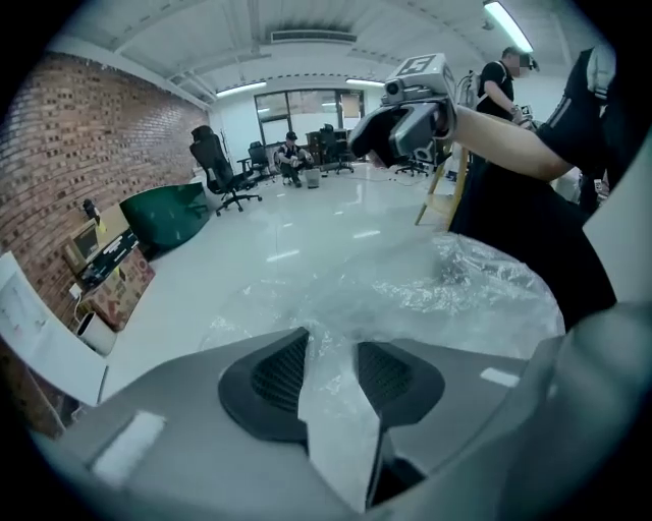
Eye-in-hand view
camera to pixel 373,209 distance pls
Answer in m.
Answer: 1.42
Pixel 352,210 — depth? Answer in m.
Answer: 1.42
In this image, which is closer: pixel 300,183 or pixel 209,282?
Answer: pixel 209,282
Depth to pixel 325,131, please. Answer in m.
Answer: 3.02
Which is further into the scene, pixel 250,187 or pixel 201,294?
Answer: pixel 250,187
